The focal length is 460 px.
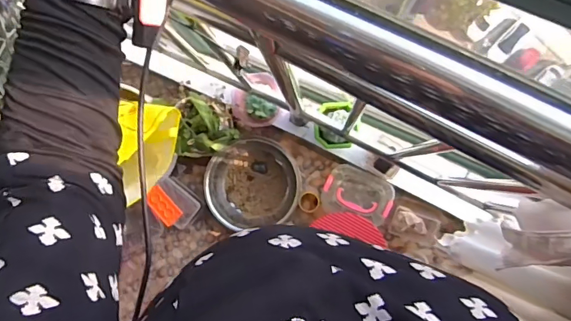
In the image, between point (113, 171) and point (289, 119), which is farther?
point (289, 119)

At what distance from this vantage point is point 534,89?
39.8 centimetres

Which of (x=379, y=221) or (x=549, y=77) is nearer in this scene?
(x=549, y=77)

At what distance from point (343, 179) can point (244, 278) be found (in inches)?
41.22

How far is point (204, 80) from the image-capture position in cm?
136.8

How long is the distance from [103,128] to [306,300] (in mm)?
213

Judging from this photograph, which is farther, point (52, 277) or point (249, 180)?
point (249, 180)

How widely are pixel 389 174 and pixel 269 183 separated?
0.393m

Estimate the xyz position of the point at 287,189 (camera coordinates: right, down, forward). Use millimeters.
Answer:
(1, 92, 1449)

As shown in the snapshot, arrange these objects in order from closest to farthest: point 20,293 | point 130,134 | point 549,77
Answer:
1. point 20,293
2. point 549,77
3. point 130,134

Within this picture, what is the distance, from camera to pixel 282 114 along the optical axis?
4.318 feet

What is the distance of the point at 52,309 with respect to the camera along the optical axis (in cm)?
24.6

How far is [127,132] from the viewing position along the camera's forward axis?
121.0cm

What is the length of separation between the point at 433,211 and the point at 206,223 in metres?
0.693

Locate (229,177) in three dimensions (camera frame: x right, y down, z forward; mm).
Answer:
(-184, 55, 1458)

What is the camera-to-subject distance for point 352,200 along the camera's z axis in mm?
1330

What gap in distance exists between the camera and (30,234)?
10.92 inches

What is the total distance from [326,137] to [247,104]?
0.803 ft

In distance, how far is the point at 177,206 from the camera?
1.354 metres

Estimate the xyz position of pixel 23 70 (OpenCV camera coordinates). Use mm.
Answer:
(-195, -67, 330)

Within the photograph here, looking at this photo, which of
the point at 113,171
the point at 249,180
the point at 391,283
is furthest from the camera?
the point at 249,180

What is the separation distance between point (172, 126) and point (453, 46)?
92.5cm

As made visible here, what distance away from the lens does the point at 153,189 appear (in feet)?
4.193
